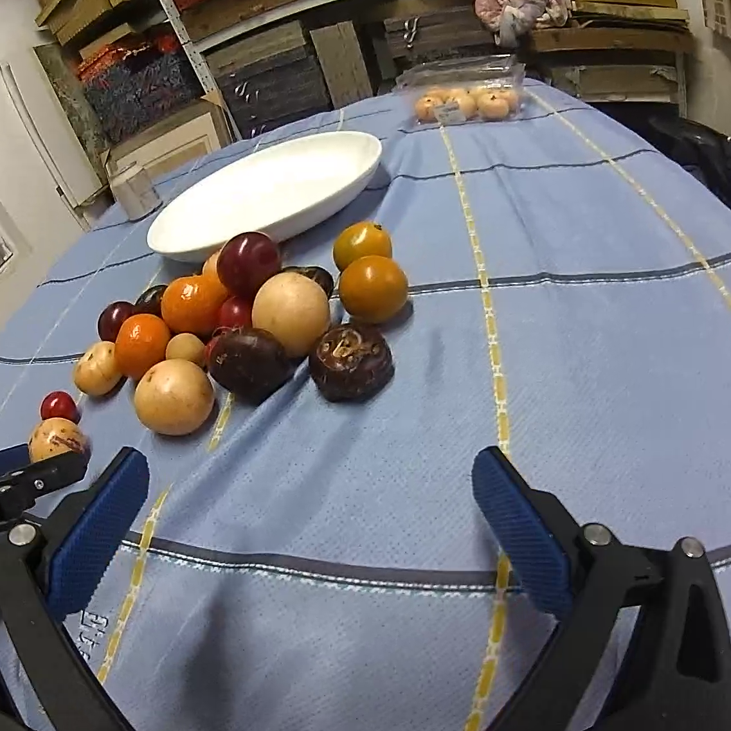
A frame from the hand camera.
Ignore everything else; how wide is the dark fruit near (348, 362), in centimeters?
4.0 cm.
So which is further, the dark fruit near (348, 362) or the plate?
The plate.
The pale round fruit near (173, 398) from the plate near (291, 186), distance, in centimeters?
30.6 cm.
